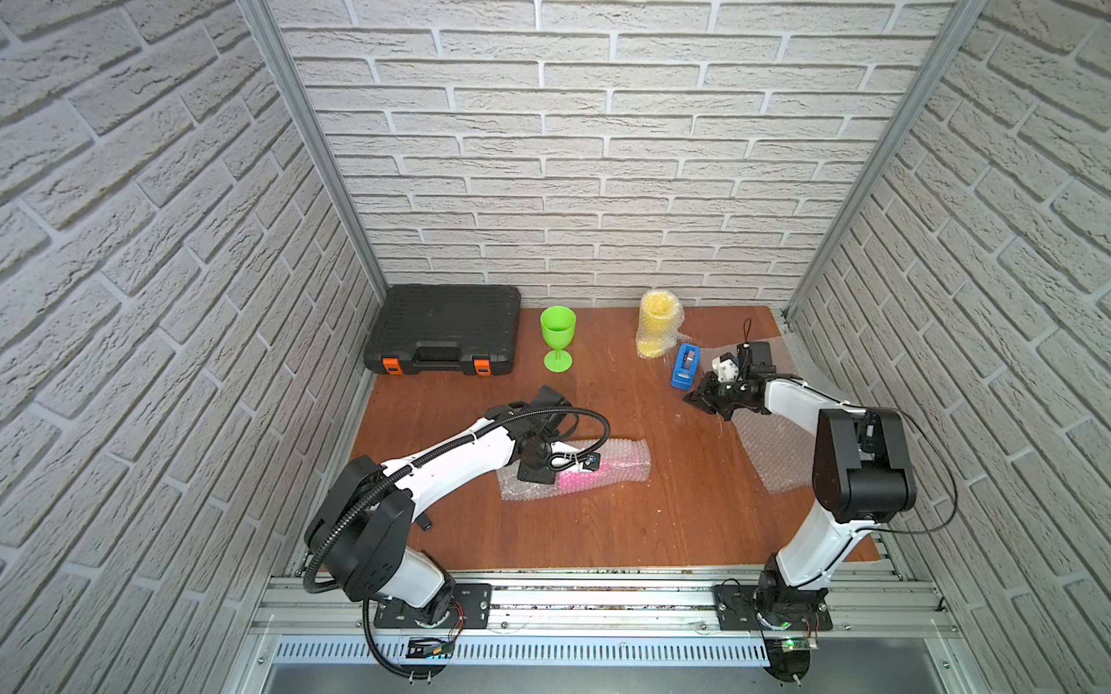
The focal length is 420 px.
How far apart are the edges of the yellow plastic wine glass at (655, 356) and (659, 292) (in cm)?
17.4
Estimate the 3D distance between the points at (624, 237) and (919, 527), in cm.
87.7
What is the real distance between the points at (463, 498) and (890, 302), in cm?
99.0
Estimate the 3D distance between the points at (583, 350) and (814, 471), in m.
0.67
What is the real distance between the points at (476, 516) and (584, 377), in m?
0.42
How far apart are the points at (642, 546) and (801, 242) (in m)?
0.85
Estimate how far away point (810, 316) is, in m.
1.18
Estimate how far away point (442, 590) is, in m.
0.65
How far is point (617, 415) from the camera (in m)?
1.01
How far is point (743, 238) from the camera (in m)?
1.08
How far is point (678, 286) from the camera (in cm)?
120.4
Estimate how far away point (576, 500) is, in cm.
88.0
